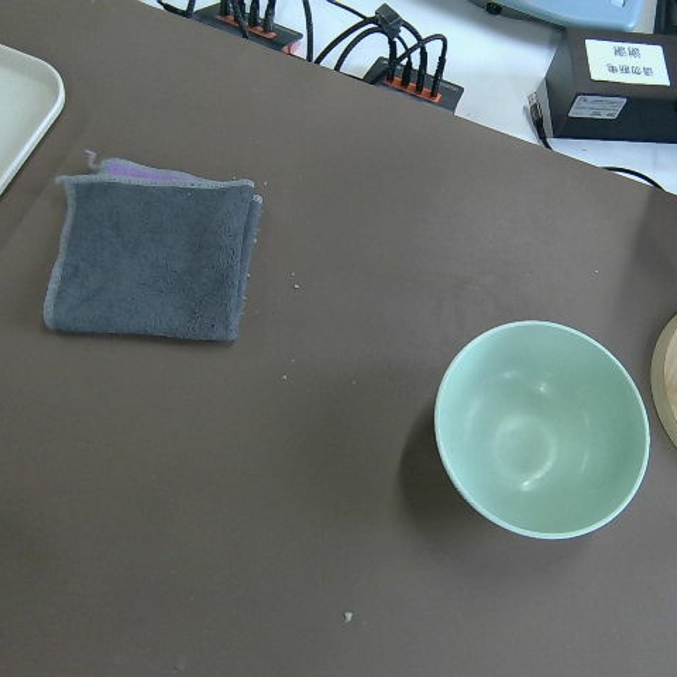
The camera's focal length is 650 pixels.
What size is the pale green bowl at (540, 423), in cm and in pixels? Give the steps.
True size ≈ 13.2 cm
Edges: (541, 322), (541, 538)
Size in pixels = 538 − 322 = 216 px
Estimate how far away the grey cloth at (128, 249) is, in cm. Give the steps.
True size ≈ 12.5 cm
Edges: (61, 242), (249, 263)
Size in pixels = √((249 − 61)² + (263 − 242)²) = 189 px
Distance from the camera = focal length × true size ÷ size in pixels = 650 × 12.5 ÷ 189 = 43.0 cm
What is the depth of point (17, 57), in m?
0.49
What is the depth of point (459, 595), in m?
0.41
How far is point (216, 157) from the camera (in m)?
0.49
